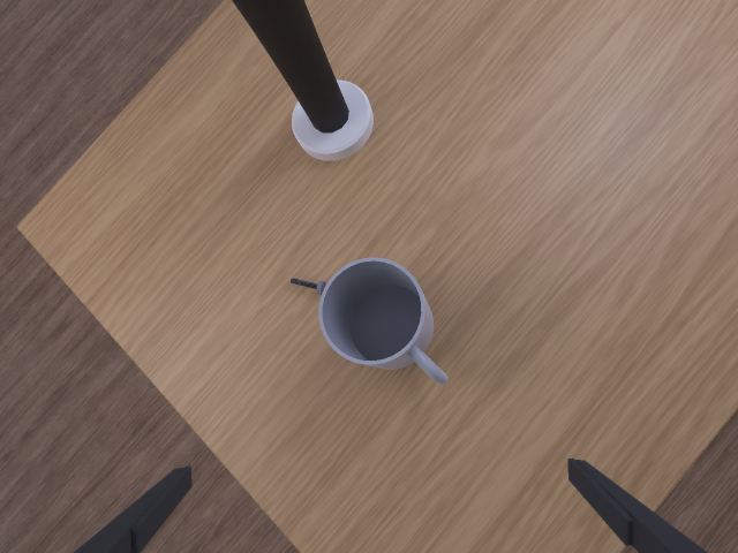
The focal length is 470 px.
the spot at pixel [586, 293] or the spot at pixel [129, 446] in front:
the spot at pixel [586, 293]
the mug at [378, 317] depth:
472 mm
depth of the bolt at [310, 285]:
488 mm
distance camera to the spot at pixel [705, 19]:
479 mm
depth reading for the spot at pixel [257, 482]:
463 mm
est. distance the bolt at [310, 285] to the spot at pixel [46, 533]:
1538 mm
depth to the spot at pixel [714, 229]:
432 mm
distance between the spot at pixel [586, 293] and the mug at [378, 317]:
197 mm
